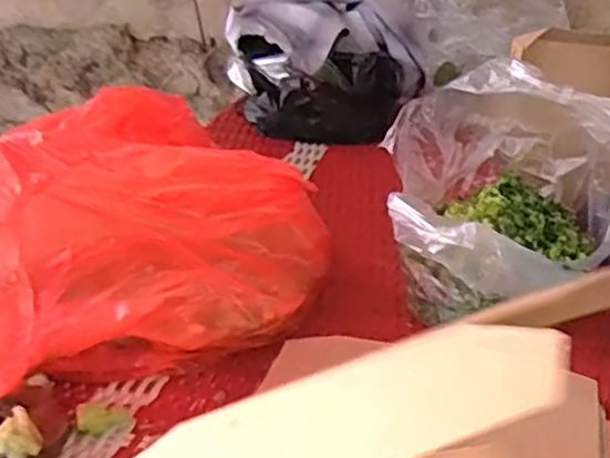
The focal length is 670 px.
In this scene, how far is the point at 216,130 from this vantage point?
1084 mm

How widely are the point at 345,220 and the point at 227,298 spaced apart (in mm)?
256

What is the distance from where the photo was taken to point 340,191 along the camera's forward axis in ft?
2.78

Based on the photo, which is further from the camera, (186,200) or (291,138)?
(291,138)

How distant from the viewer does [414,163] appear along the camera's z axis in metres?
0.57

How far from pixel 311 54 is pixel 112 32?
0.67m

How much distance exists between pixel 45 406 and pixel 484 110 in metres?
0.44

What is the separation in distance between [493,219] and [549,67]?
219mm

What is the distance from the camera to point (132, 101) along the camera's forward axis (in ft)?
2.18

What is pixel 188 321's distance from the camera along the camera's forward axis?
544mm

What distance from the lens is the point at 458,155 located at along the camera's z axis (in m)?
0.65

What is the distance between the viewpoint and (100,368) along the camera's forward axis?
1.808ft

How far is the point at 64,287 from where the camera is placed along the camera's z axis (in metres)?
0.50

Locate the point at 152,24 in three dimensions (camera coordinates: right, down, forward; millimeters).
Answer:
(-294, -408, 1517)

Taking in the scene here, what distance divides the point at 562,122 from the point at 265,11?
624 millimetres

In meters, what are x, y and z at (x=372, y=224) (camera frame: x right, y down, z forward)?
(0.080, -0.004, 0.775)

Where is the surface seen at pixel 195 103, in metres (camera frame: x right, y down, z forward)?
(-0.218, -0.260, 1.545)

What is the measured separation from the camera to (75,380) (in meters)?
0.55

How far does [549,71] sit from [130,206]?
45.0 cm
